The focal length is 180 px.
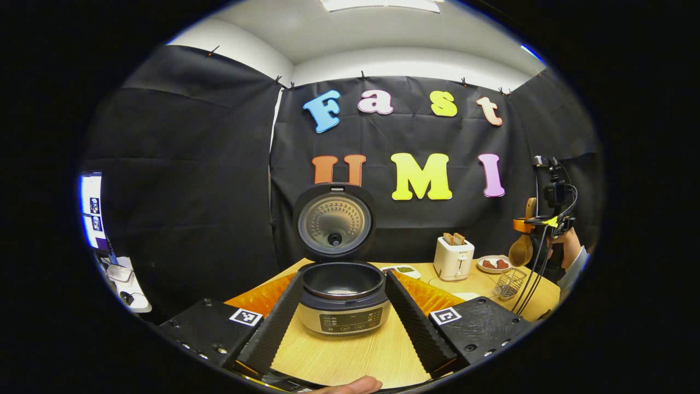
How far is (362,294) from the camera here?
11.58 inches

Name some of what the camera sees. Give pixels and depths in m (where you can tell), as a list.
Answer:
- wire chopstick holder (508,284)
- rice cooker (343,306): 0.262 m
- plate (491,264)
- white toaster (453,258): 0.499 m

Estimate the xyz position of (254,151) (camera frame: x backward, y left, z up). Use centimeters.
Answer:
(-88.0, 55.1, 32.1)

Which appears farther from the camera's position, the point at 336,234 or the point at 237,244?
the point at 237,244

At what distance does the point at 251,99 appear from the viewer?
0.784 m

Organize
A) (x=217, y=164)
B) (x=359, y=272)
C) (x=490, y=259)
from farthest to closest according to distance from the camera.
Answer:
1. (x=217, y=164)
2. (x=490, y=259)
3. (x=359, y=272)

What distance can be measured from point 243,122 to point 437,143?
1.120 m

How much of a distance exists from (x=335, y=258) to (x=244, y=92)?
1.132m

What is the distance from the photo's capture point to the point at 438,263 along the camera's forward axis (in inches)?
23.58

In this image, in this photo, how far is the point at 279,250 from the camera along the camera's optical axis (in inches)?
40.07

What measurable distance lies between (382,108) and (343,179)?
1.801ft

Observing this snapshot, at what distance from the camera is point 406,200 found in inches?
34.75

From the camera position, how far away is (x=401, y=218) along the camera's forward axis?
880mm

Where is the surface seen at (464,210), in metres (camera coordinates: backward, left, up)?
(-0.782, -0.614, -0.065)

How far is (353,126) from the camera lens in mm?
945

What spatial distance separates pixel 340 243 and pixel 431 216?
0.585 metres

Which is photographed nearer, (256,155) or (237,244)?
(237,244)

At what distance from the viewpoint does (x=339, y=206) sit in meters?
0.461
